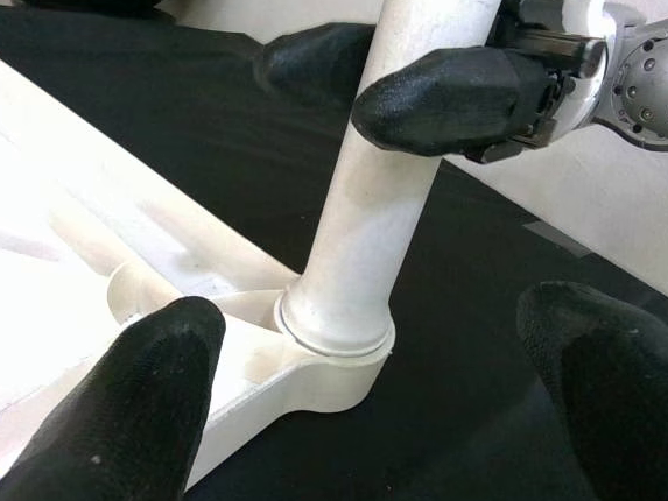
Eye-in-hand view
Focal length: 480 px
Input: Estimate the distance from the camera to the spot at x=454, y=361.
[1] 11.1 centimetres
[2] 29.6 centimetres
[3] 18.1 centimetres
[4] 6.8 centimetres
Output: [2] 29.6 centimetres
Input: Depth estimate for the spot at x=648, y=274, please.
[1] 45.7 centimetres
[2] 75.8 centimetres
Output: [1] 45.7 centimetres
Input: what's the real distance the spot at x=78, y=428 to the spot at x=489, y=142
[1] 22.1 centimetres
[2] 10.6 centimetres
[3] 7.4 centimetres
[4] 15.3 centimetres
Output: [4] 15.3 centimetres
